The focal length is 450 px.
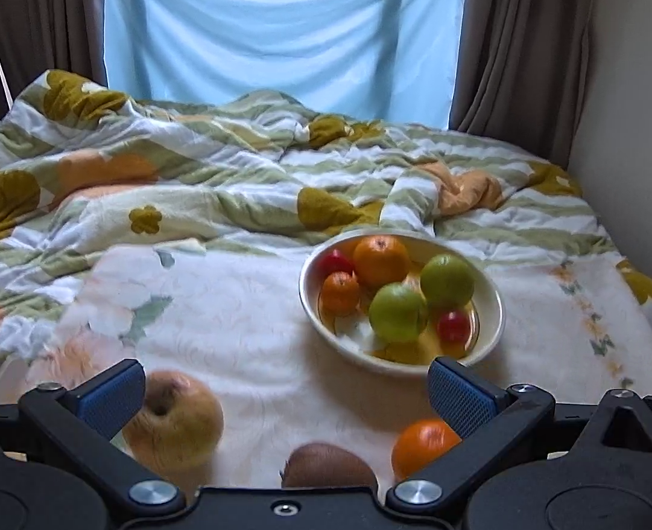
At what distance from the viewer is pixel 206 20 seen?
53.63 inches

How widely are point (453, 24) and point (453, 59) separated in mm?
132

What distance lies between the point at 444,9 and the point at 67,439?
1.64 metres

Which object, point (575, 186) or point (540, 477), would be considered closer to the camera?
point (540, 477)

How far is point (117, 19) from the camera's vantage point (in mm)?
1318

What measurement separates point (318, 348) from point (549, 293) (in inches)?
11.17

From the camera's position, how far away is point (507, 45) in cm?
123.4

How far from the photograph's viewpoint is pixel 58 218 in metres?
0.79

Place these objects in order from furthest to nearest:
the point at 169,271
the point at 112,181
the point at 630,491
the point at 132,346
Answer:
the point at 112,181 > the point at 169,271 > the point at 132,346 > the point at 630,491

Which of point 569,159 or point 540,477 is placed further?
point 569,159

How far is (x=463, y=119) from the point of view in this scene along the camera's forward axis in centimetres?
147.2

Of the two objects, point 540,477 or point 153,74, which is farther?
point 153,74

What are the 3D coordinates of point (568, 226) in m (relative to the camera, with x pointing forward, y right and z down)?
(0.925, 0.559, -0.085)

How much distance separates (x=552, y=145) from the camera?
139.2 cm

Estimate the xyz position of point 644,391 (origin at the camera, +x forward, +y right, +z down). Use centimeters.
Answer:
(36.0, 32.7, 12.7)

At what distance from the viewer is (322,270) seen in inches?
17.32

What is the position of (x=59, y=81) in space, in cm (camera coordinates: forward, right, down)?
(97.0, -69.8, -49.0)

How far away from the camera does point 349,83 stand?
4.947 feet

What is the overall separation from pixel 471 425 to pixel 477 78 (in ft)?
4.93

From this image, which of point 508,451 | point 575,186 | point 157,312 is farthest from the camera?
point 575,186

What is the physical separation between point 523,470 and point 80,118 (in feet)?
3.81

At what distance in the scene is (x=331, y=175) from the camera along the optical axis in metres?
1.04

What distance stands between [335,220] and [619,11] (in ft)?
3.55
